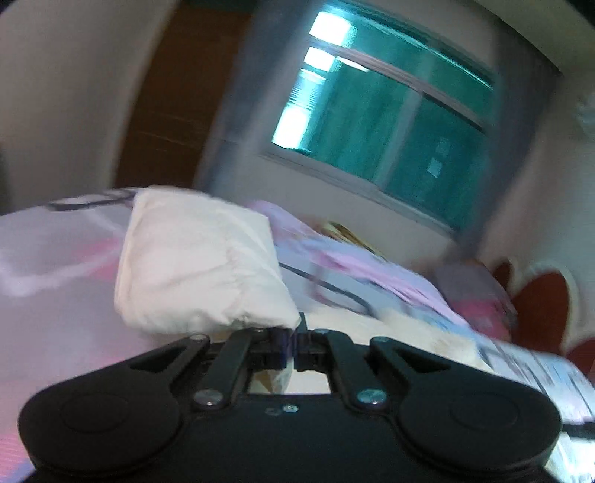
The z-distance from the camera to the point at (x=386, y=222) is 183.1 cm.
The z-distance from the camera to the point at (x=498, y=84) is 130.9 cm.
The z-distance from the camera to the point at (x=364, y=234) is 186.2 cm.
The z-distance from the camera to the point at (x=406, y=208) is 179.2 cm.
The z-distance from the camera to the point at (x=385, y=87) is 161.4 cm.
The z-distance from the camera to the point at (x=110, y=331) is 21.6 cm.
